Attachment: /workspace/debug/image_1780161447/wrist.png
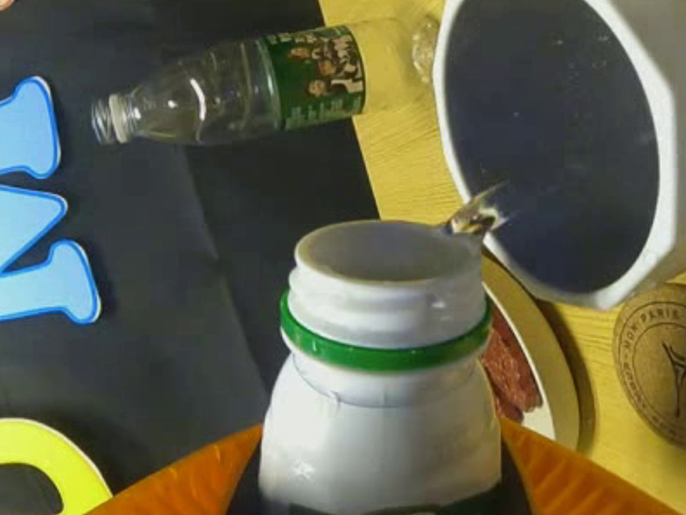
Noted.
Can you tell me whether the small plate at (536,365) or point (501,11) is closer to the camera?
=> Point (501,11).
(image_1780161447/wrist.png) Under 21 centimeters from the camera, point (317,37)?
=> No.
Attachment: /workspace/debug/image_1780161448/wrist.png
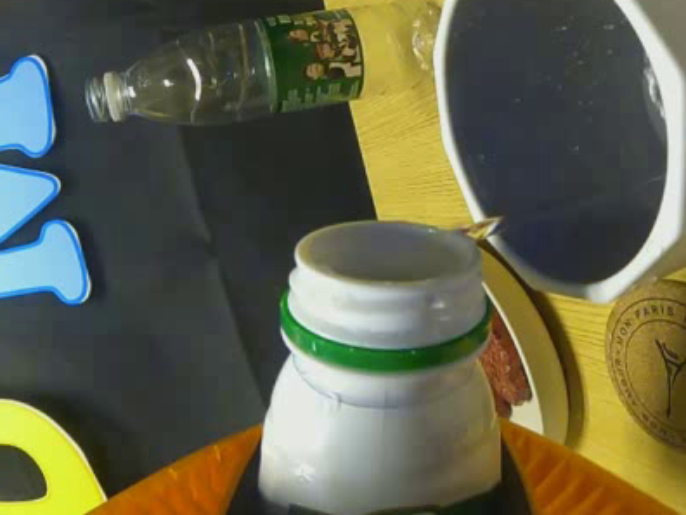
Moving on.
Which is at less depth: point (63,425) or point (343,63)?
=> Point (343,63).
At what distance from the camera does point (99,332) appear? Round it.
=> 65 centimeters.
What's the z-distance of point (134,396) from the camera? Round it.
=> 65 centimeters.
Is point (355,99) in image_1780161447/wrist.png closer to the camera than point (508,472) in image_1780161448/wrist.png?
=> No.
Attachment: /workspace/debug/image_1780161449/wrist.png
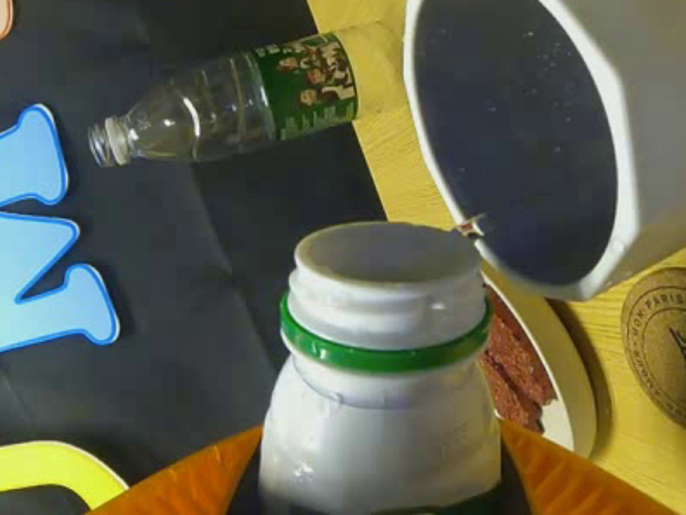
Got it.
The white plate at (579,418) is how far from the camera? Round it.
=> 30 centimeters.
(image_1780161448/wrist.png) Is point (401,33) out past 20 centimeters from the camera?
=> Yes.
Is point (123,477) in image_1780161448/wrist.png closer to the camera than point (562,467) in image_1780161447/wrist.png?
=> No.
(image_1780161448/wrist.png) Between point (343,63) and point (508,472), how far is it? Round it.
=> 29 centimeters.
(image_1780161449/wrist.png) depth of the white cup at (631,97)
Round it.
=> 8 centimeters.
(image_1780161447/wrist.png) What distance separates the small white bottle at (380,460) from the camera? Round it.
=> 10 centimeters.
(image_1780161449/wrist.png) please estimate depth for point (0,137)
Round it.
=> 66 centimeters.
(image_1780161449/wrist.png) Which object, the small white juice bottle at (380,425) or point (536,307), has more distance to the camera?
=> Point (536,307).
